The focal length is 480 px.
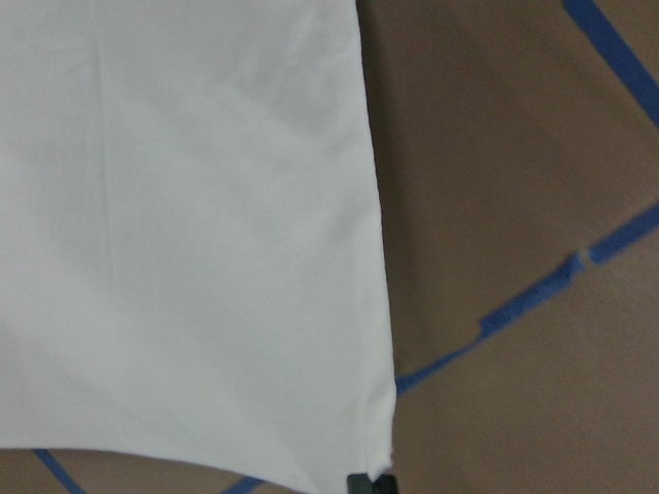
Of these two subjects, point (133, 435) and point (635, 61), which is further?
point (133, 435)

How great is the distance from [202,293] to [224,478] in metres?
0.117

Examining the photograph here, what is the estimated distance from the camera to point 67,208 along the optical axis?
26.1 cm

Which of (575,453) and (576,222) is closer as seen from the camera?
(576,222)

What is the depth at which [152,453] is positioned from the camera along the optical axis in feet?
0.945

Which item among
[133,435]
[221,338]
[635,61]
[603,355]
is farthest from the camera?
[133,435]

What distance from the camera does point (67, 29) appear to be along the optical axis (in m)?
0.239

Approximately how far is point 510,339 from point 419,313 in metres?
0.046

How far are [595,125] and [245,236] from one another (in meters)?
0.170

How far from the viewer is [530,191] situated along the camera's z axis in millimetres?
218

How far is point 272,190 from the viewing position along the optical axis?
0.237 meters

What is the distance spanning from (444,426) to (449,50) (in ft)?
0.614

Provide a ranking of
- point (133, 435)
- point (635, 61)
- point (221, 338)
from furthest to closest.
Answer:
point (133, 435) → point (221, 338) → point (635, 61)

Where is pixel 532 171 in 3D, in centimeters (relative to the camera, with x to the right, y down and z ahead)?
(9.2, -3.4, 21.6)

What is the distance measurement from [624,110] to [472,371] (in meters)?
0.139

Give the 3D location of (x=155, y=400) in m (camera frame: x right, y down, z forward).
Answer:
(-0.102, 0.091, 0.278)

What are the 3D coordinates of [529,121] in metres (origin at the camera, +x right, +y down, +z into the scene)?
(0.088, -0.055, 0.212)

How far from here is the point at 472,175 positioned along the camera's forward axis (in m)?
0.221

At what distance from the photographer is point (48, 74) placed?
245 millimetres

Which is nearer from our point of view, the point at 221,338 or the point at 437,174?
the point at 437,174

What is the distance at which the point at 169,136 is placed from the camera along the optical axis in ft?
0.787

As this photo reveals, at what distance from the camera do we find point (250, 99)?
0.750 ft

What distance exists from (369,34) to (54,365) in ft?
0.852
